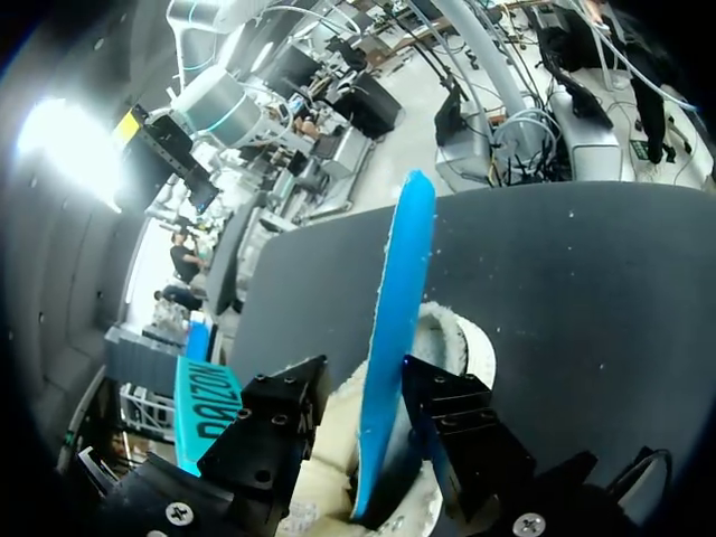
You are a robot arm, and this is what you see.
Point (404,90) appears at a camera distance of 79.4 in.
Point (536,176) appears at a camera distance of 27.3 in.
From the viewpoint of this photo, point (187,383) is 13.1 in away.
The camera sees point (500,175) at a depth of 30.2 in.
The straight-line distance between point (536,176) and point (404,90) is 84.7 in.
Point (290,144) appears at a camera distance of 72.3 in.
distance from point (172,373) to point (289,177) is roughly 107.5 in
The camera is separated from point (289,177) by 115.3 in.
